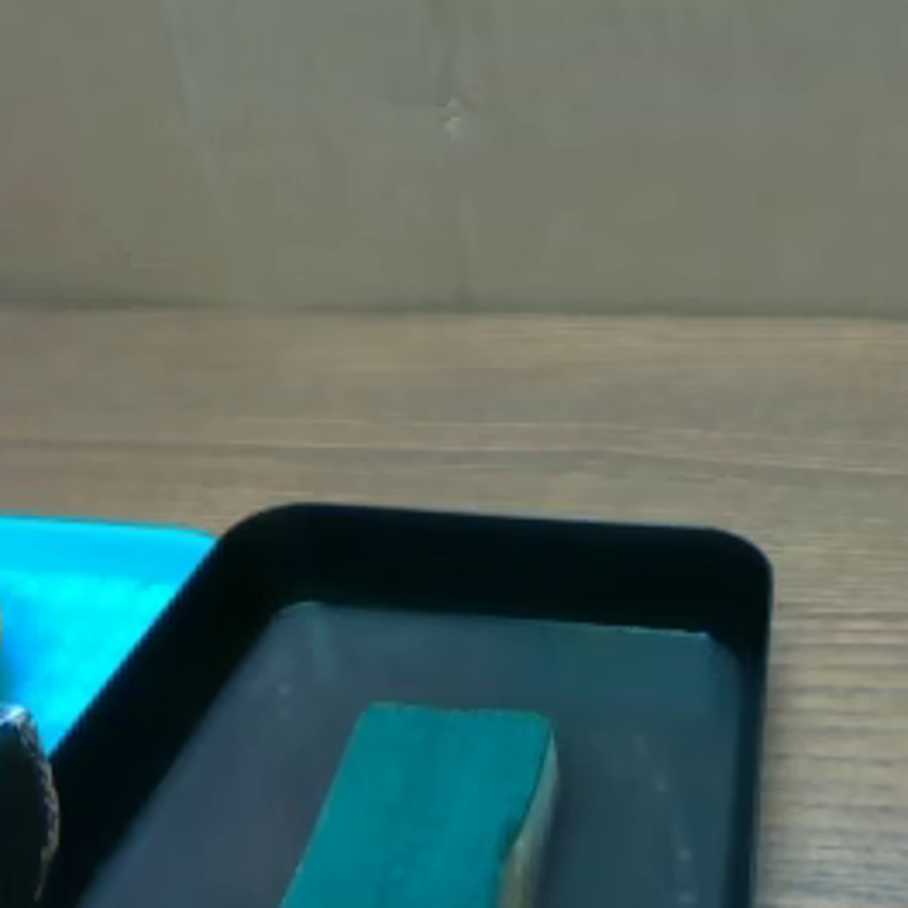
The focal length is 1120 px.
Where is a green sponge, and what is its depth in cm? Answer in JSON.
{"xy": [407, 902], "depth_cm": 26.0}
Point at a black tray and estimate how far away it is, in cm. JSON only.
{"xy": [593, 624], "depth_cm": 38.8}
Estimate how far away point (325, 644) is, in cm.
38.7
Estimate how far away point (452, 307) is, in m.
0.658
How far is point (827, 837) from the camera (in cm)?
30.6
